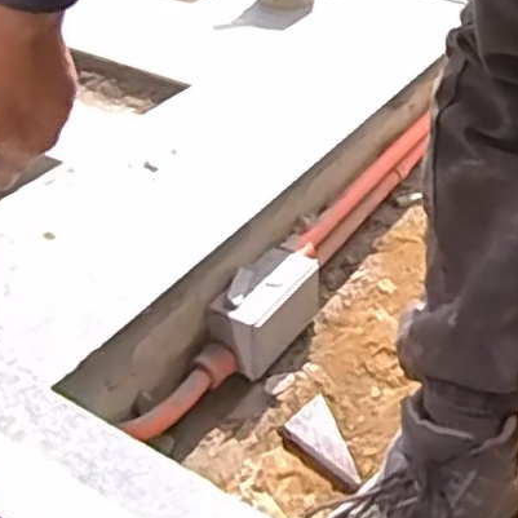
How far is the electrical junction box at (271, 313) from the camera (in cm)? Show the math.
Opposite edges: (315, 258), (232, 355)
Physical span ≈ 12.9 cm
Span in pixels = √((315 - 232)² + (355 - 258)²) = 128 px
Focal length ≈ 850 px
Depth = focal length · physical span / span in pixels = 850 · 12.9 / 128 = 85.7 cm
